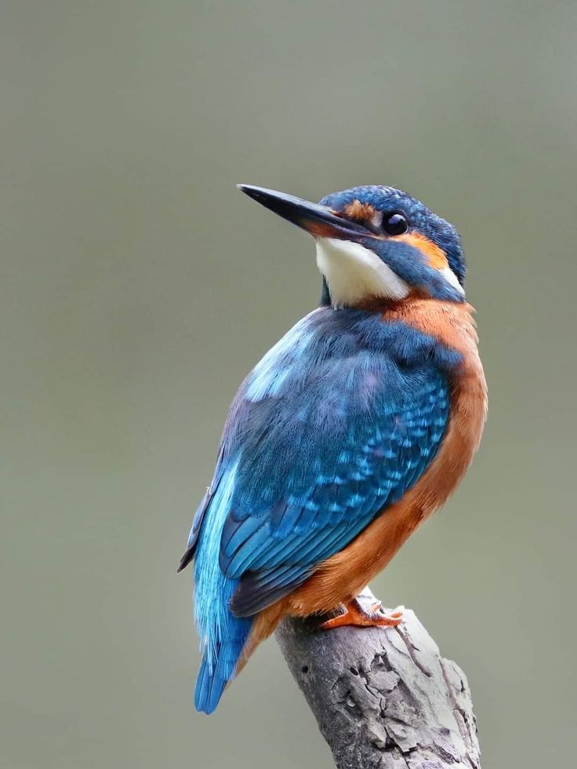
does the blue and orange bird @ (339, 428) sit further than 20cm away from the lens yes
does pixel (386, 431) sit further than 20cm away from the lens yes
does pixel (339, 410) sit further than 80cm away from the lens no
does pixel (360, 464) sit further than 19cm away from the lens yes
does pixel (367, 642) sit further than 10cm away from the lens yes
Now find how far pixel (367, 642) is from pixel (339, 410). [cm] 6cm
